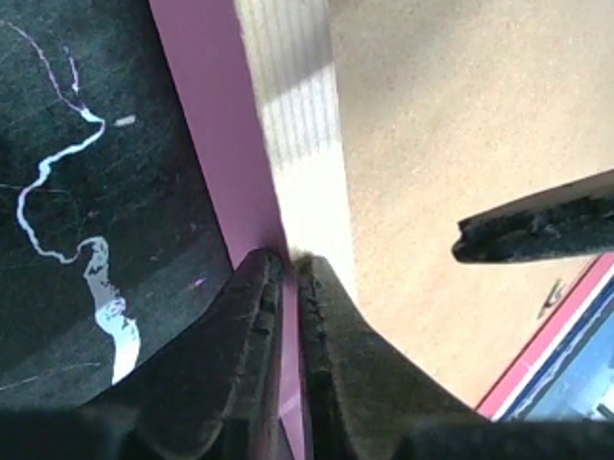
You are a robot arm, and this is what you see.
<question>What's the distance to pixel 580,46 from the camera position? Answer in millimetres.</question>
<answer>I'd estimate 237 millimetres.</answer>
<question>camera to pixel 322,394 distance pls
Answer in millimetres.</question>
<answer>About 85 millimetres from the camera.</answer>
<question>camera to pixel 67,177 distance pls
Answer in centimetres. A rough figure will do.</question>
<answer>Roughly 12 centimetres.</answer>
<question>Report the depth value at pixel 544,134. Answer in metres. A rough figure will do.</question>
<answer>Depth: 0.25 metres.</answer>
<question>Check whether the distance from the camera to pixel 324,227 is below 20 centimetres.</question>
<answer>Yes</answer>
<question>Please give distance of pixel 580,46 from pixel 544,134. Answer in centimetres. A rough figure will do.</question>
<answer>3 centimetres or so.</answer>
